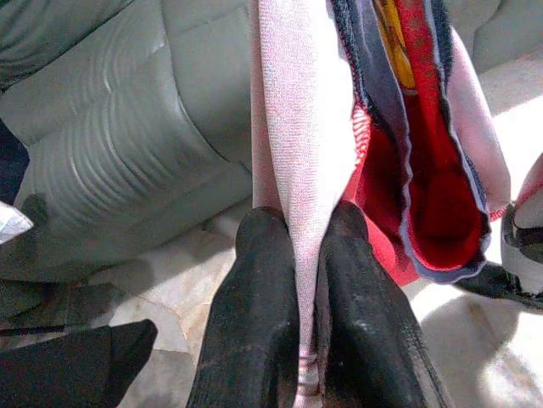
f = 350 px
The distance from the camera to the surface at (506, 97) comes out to 81.7 centimeters.
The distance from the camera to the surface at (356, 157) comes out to 9.5 centimeters.
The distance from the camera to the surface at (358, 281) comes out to 6.3 centimeters.
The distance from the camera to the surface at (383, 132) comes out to 12.6 centimeters.
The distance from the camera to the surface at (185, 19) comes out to 71.4 centimeters.
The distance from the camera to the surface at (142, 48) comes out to 72.4 centimeters.
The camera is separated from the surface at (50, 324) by 102.8 centimeters.
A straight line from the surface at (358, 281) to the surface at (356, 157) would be 4.2 centimeters long.
